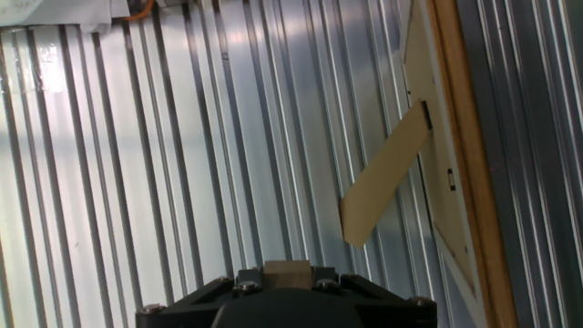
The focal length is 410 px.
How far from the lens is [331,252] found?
548 mm

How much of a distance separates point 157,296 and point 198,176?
163 mm

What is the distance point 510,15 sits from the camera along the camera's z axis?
1.880 ft

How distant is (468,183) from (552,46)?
18.50 inches

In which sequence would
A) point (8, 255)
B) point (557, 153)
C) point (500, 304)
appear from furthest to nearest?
point (557, 153) > point (8, 255) > point (500, 304)

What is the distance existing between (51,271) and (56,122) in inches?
7.41

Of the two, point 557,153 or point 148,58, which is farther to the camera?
point 557,153

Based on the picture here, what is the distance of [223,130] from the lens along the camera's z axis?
542mm

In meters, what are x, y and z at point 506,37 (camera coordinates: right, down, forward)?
(0.295, -0.170, 0.572)

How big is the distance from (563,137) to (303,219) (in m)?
0.379

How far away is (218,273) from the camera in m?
0.534

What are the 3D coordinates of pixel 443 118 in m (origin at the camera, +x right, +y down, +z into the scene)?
(0.084, -0.024, 0.233)

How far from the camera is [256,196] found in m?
0.543

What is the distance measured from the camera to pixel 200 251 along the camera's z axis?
537 mm

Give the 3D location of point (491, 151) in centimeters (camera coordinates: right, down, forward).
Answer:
(27.1, -1.2, 56.8)

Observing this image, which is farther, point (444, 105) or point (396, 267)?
point (396, 267)

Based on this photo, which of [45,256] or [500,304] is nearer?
[500,304]

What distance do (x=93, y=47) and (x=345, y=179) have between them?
1.211 ft

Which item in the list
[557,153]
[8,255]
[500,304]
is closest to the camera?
[500,304]

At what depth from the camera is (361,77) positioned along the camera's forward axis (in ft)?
1.823

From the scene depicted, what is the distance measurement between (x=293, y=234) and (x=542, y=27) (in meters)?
0.448

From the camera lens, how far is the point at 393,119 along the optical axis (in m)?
0.557

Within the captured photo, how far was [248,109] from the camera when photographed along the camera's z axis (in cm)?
54.5
